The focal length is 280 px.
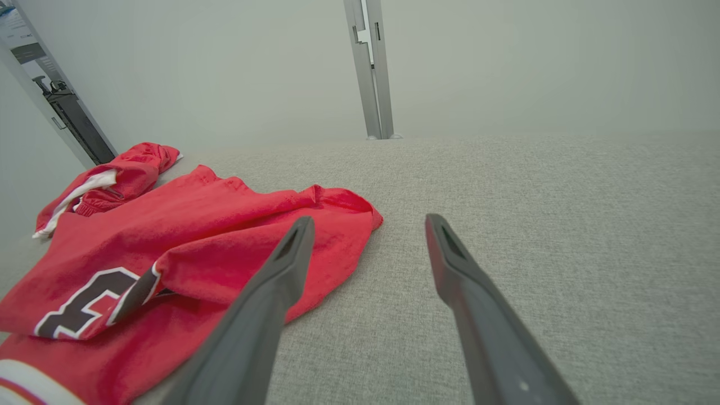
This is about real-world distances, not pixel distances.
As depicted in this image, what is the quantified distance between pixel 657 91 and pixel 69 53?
157.0cm

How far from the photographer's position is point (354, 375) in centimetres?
15.8

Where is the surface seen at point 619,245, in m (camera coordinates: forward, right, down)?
(0.193, 0.187, 0.031)

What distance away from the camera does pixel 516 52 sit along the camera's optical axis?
0.569 metres

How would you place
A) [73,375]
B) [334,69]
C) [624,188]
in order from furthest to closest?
1. [334,69]
2. [624,188]
3. [73,375]

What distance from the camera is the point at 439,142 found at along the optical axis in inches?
15.42

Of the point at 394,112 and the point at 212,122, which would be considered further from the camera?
the point at 212,122

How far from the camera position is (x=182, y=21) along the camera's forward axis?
2.268 ft

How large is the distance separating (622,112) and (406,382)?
759 millimetres

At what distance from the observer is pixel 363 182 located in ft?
1.033

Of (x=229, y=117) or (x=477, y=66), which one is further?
(x=229, y=117)

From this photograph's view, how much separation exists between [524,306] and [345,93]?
2.145ft

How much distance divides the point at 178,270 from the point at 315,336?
9.7cm

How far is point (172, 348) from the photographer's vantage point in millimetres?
178

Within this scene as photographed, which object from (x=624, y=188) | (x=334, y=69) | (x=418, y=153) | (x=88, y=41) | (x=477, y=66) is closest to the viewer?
(x=624, y=188)

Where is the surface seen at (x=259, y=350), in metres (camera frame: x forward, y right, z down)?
(0.061, -0.022, 0.033)

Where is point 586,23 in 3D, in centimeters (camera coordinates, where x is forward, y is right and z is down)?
(51.2, 43.8, -34.4)

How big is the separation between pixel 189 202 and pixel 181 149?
85.9 centimetres

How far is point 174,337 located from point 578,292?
0.267m

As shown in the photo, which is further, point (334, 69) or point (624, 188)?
point (334, 69)

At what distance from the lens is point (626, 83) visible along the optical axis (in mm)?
550

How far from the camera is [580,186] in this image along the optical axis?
0.826ft

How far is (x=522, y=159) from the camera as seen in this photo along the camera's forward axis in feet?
1.009
